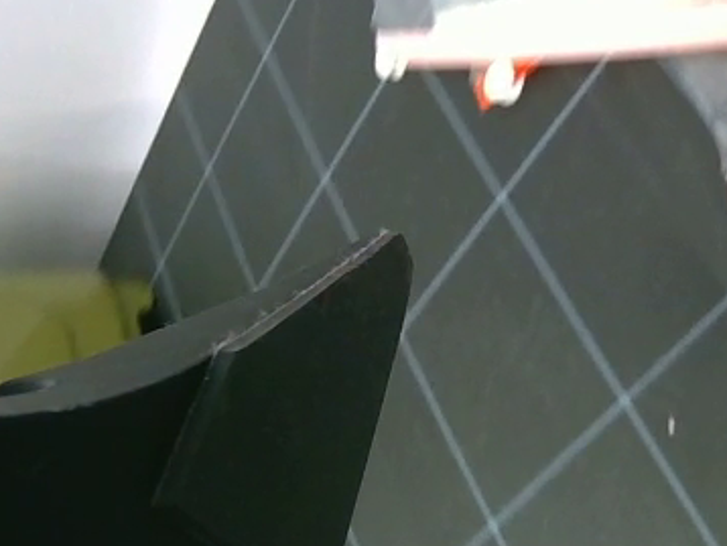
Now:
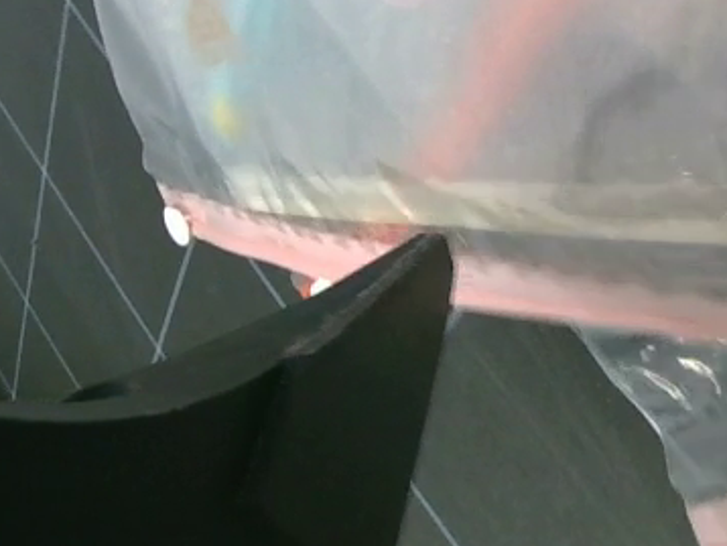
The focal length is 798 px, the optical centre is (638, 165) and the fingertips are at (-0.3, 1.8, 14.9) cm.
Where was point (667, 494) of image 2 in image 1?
[716, 179]
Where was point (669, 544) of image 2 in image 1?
[714, 217]
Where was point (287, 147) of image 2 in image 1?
out of view
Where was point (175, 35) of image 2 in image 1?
out of view
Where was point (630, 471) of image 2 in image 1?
[693, 168]
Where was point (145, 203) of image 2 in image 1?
[356, 60]
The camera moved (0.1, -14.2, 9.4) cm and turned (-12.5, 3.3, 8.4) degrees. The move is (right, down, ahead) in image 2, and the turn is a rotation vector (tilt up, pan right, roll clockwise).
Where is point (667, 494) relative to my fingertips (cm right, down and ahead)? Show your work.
Match in image 1: (716, 179)
Lens distortion: small
With the camera's turn undone = (716, 179) rotated by (12.5, -3.3, -8.4) degrees = (659, -5)
Disparity in y = -5 - 494 = -499 px
Pixels from centre = -5 - 165 = -170 px
Depth = (focal length * move down - pixels from centre * move ahead) / disparity = (798 * (-14.2) - (-170) * 9.4) / (-499) = (-11331.6 - (-1598)) / (-499) = -9733.6 / (-499) = 19.5 cm
Right of the camera = (x - centre x) * depth / focal length = (667 - 638) * 19.5 / 798 = 0.7 cm
Down from the camera = (y - centre y) * depth / focal length = (494 - 165) * 19.5 / 798 = 8.0 cm
From the fingertips = (right, down, depth) - fingertips = (0.7, 8.0, 19.5) - (-0.3, 1.8, 14.9) = (1.0, 6.2, 4.6) cm
Between the fingers? no
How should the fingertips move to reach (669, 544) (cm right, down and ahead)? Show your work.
Match in image 1: (714, 217)
Lens distortion: small
With the camera's turn undone = (714, 217) rotated by (12.5, -3.3, -8.4) degrees = (662, 34)
Disparity in y = 34 - 544 = -510 px
Pixels from centre = 34 - 165 = -131 px
Depth = (focal length * move down - pixels from centre * move ahead) / disparity = (798 * (-14.2) - (-131) * 9.4) / (-510) = (-11331.6 - (-1231.4)) / (-510) = -10100.2 / (-510) = 19.8 cm
Right of the camera = (x - centre x) * depth / focal length = (669 - 638) * 19.8 / 798 = 0.8 cm
Down from the camera = (y - centre y) * depth / focal length = (544 - 165) * 19.8 / 798 = 9.4 cm
From the fingertips = (right, down, depth) - fingertips = (0.8, 9.4, 19.8) - (-0.3, 1.8, 14.9) = (1.1, 7.6, 4.9) cm
Between the fingers? no
